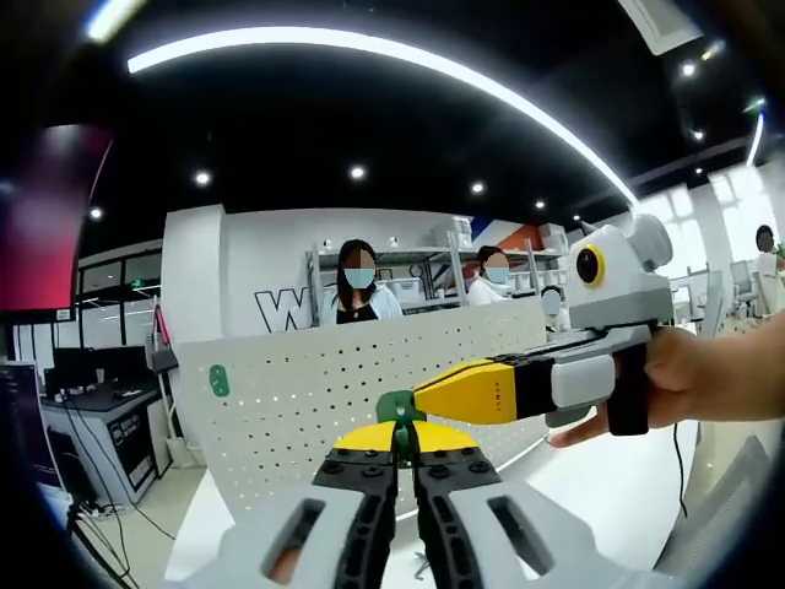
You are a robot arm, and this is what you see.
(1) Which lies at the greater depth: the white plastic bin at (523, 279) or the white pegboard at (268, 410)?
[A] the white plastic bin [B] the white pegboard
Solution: A
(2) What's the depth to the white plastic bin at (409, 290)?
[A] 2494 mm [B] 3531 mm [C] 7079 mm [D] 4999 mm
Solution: A
